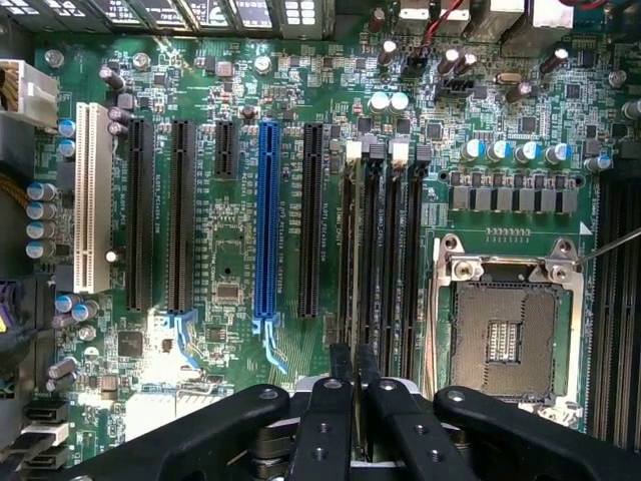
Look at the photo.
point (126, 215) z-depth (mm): 187
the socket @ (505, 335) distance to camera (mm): 190
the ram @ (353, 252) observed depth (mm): 186
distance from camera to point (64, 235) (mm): 188
